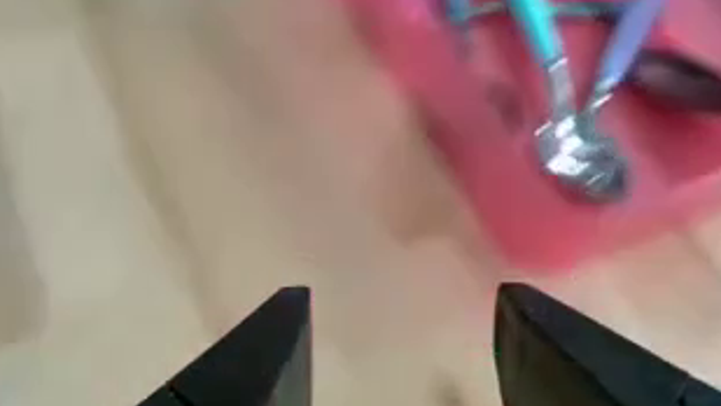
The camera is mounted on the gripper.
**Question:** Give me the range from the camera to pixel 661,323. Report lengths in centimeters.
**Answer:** 33.3 centimeters

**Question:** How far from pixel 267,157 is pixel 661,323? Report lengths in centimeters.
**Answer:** 19.0 centimeters

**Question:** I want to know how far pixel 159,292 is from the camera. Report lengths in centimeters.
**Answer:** 30.9 centimeters

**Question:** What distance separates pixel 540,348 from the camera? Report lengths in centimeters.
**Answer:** 9.7 centimeters

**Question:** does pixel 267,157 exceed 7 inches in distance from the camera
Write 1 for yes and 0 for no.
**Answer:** 1

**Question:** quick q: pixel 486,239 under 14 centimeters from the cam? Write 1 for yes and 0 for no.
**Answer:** 0

